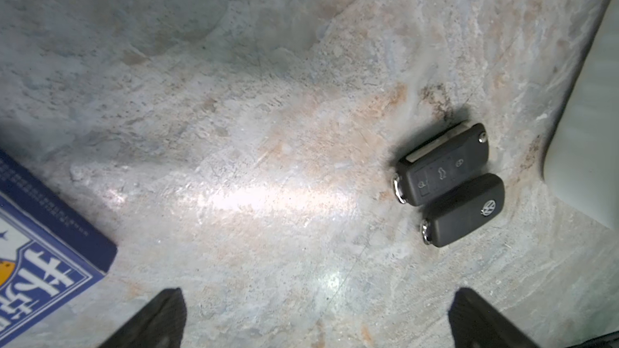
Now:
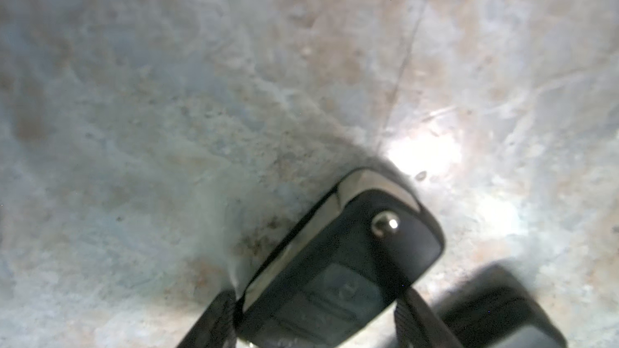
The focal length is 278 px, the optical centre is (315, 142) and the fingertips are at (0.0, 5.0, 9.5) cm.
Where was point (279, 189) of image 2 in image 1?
[452, 70]
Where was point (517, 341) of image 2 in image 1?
[493, 191]
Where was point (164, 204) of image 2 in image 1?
[414, 47]
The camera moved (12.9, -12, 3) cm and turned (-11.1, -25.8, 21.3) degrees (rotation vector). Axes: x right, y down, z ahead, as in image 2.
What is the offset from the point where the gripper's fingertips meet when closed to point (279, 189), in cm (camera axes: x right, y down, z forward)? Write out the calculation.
Same point in image 1: (452, 70)
Lens distortion: small
With the camera's turn undone = (452, 70) rotated by (11.1, 25.8, -21.3) degrees = (622, -144)
Shift in x = 622 - 279 = 343 px
Pixels from centre = 622 - 315 = 307 px
Depth = (focal length * move right - pixels from centre * move ahead) / shift = (278 * 12.9 - 307 * 3) / 343 = (3586.2 - 921) / 343 = 2665.2 / 343 = 7.8 cm
Right of the camera = (x - centre x) * depth / focal length = (279 - 315) * 7.8 / 278 = -1.0 cm
Down from the camera = (y - centre y) * depth / focal length = (189 - 142) * 7.8 / 278 = 1.3 cm
Offset = (right, down, depth) - fingertips = (-1.0, 1.3, 7.8) - (0.0, 5.0, 9.5) = (-1.0, -3.7, -1.7) cm
Would the fingertips close on that exact spot? no
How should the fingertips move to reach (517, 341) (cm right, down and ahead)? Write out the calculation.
Same point in image 1: (493, 191)
Lens distortion: small
With the camera's turn undone = (493, 191) rotated by (11.1, 25.8, -21.3) degrees = (768, 6)
Shift in y = 6 - 341 = -335 px
Pixels from centre = 6 - 142 = -136 px
Depth = (focal length * move down - pixels from centre * move ahead) / shift = (278 * (-12) - (-136) * 3) / (-335) = (-3336 - (-408)) / (-335) = -2928 / (-335) = 8.7 cm
Right of the camera ~ 6.4 cm
Down from the camera ~ 5.9 cm
Offset = (right, down, depth) - fingertips = (6.4, 5.9, 8.7) - (0.0, 5.0, 9.5) = (6.4, 0.9, -0.8) cm
Would the fingertips close on that exact spot? no
